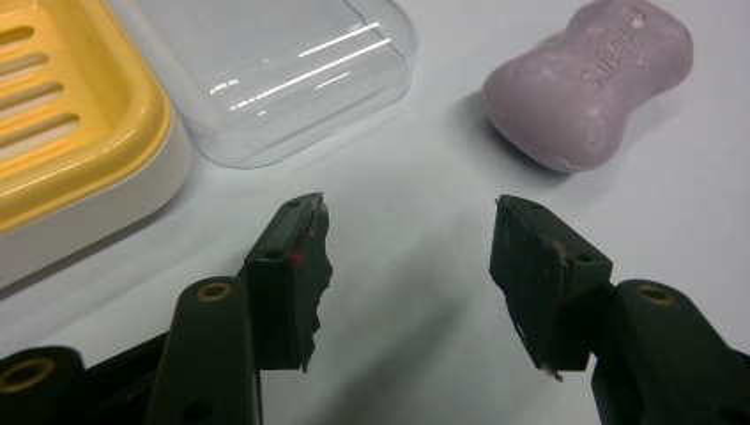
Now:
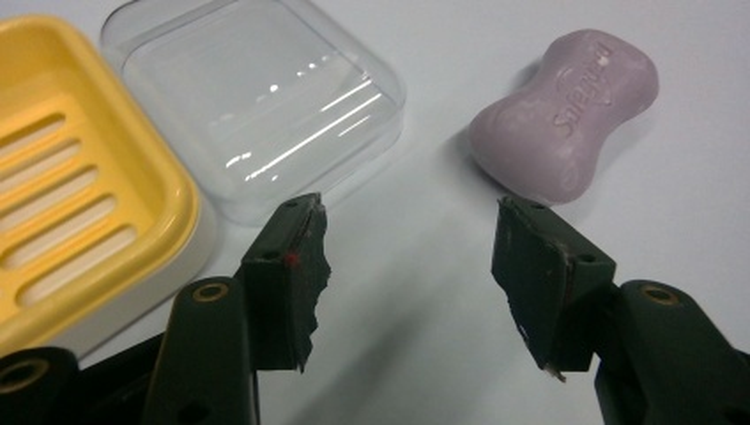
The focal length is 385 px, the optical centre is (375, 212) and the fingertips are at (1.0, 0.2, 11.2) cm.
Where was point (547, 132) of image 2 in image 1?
[574, 86]
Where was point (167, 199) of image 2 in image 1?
[130, 110]
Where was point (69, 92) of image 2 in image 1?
[43, 7]
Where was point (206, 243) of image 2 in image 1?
[174, 173]
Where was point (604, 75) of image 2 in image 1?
[637, 37]
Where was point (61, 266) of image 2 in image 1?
out of view
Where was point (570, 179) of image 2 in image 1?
[596, 140]
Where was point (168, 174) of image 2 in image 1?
[138, 85]
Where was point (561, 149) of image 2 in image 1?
[589, 105]
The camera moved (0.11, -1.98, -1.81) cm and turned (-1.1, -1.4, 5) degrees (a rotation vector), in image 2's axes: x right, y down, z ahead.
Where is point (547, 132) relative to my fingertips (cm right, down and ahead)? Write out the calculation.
In image 1: (574, 86)
Lens distortion: small
Corrected for the turn = (574, 86) rotated by (1.1, 1.4, -5) degrees = (575, 58)
Parallax in y = 58 - 132 = -74 px
Pixels from centre = 58 - 212 = -154 px
Depth = (focal length × move down - pixels from centre × move ahead) / parallax = (385 × (-1.98) - (-154) × (-1.81)) / (-74) = (-762.3 - 278.74) / (-74) = -1041.04 / (-74) = 14.1 cm
Right of the camera = (x - centre x) × depth / focal length = (547 - 375) × 14.1 / 385 = 6.3 cm
Down from the camera = (y - centre y) × depth / focal length = (132 - 212) × 14.1 / 385 = -2.9 cm
Offset = (right, down, depth) - fingertips = (6.3, -2.9, 14.1) - (1.0, 0.2, 11.2) = (5.3, -3.1, 2.9) cm
Between the fingers? no
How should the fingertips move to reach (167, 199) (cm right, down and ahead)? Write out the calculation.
In image 1: (130, 110)
Lens distortion: small
Corrected for the turn = (130, 110) rotated by (1.1, 1.4, -5) degrees = (134, 125)
Parallax in y = 125 - 199 = -74 px
Pixels from centre = 125 - 212 = -87 px
Depth = (focal length × move down - pixels from centre × move ahead) / parallax = (385 × (-1.98) - (-87) × (-1.81)) / (-74) = (-762.3 - 157.47) / (-74) = -919.77 / (-74) = 12.4 cm
Right of the camera = (x - centre x) × depth / focal length = (167 - 375) × 12.4 / 385 = -6.7 cm
Down from the camera = (y - centre y) × depth / focal length = (199 - 212) × 12.4 / 385 = -0.4 cm
Offset = (right, down, depth) - fingertips = (-6.7, -0.4, 12.4) - (1.0, 0.2, 11.2) = (-7.7, -0.6, 1.2) cm
Between the fingers? no
